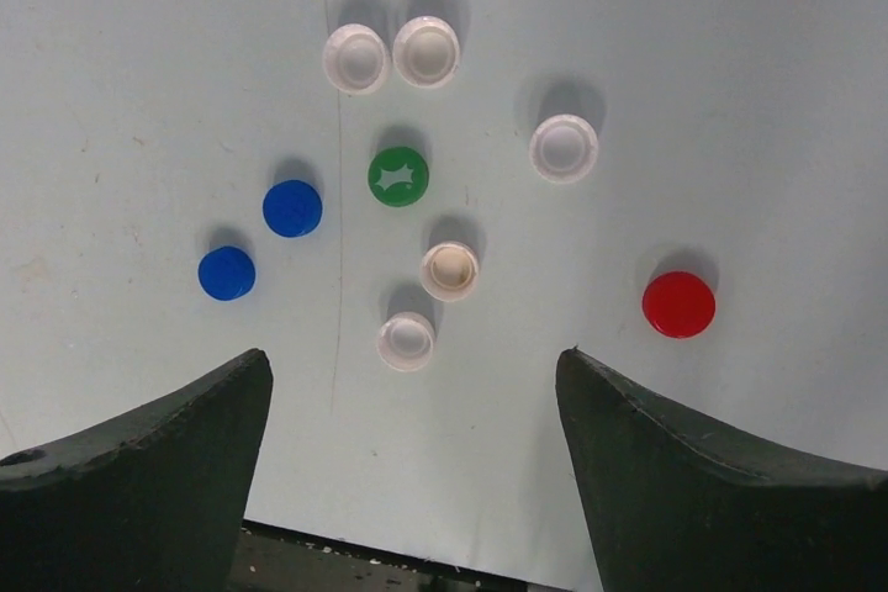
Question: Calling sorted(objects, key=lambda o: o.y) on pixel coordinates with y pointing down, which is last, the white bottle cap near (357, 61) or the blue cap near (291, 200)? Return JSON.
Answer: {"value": "the blue cap"}

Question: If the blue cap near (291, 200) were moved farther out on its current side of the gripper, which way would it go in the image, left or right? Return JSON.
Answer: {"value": "left"}

